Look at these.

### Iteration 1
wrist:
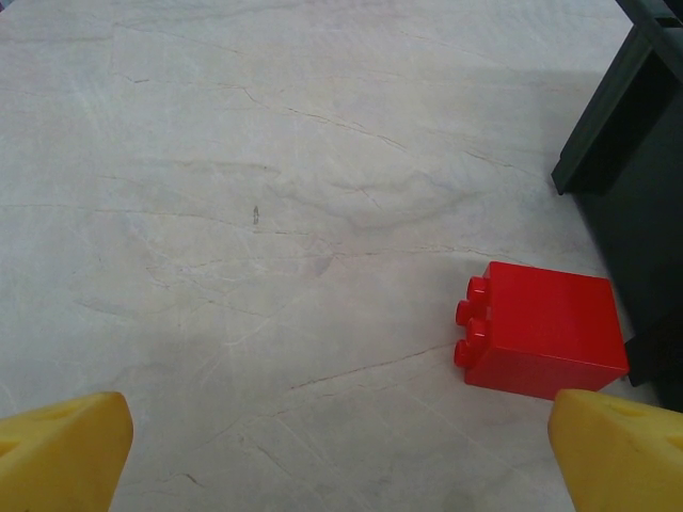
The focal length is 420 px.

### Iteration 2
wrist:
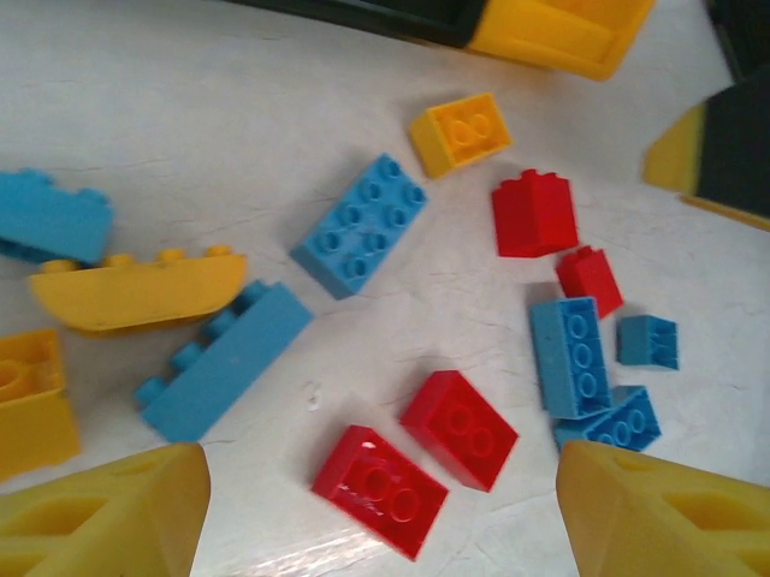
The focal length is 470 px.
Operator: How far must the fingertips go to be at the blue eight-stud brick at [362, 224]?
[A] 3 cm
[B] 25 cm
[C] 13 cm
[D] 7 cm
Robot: C
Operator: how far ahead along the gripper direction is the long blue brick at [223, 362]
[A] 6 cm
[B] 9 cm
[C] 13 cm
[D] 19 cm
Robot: A
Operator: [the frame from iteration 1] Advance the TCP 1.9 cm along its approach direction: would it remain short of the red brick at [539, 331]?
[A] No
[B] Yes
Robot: B
